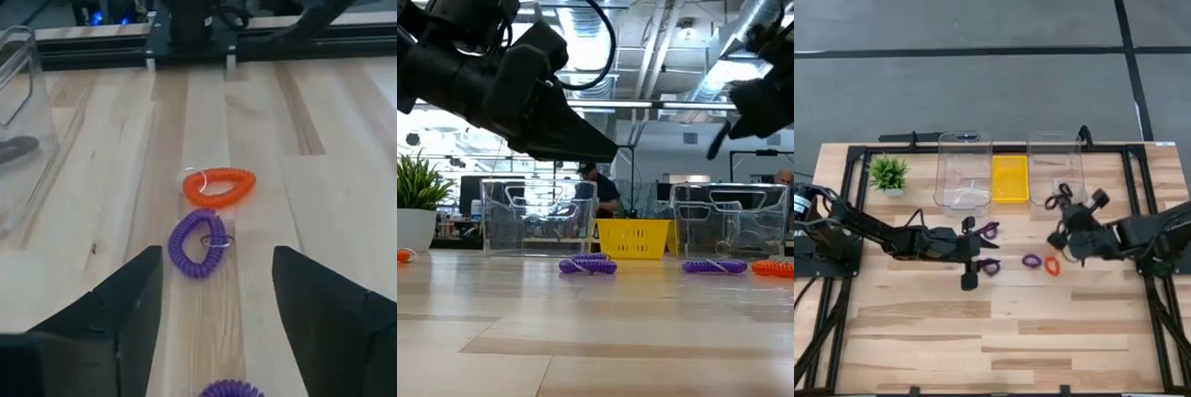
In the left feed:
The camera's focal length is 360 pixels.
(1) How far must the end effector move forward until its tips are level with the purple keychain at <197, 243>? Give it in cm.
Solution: Moving straight along its axis, the tool tip reaches the level of the purple keychain at <197, 243> after 13.9 cm.
